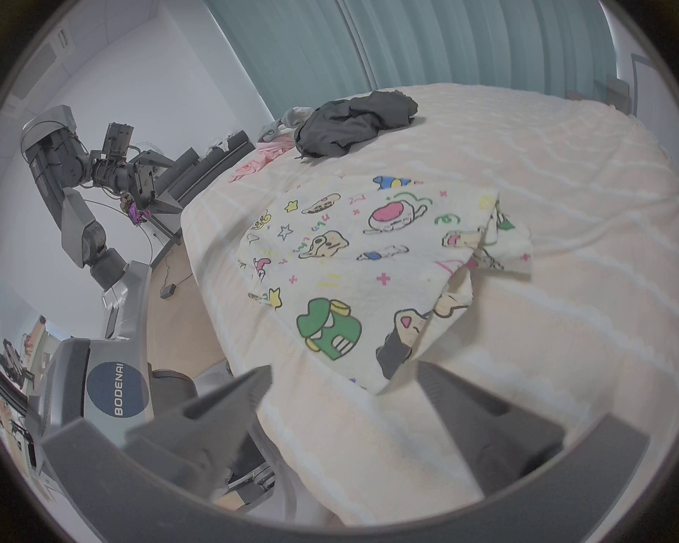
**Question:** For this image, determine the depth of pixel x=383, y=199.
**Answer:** 7.3 inches

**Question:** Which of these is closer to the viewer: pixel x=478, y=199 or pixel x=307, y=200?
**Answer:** Pixel x=478, y=199

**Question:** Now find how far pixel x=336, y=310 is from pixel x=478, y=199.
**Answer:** 6.5 inches

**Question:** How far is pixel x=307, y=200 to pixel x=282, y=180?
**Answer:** 10.3 inches

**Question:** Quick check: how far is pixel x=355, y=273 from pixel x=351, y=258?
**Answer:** 0.9 inches

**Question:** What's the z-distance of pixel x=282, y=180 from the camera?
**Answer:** 17.9 inches

